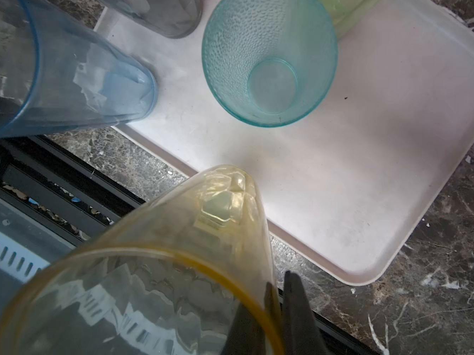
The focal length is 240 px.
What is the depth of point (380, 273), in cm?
26.3
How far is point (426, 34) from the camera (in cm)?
24.4
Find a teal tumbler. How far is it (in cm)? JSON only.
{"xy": [275, 70], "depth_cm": 24.8}
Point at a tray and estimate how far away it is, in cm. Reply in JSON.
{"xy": [351, 172], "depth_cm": 25.8}
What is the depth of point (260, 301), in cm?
7.6
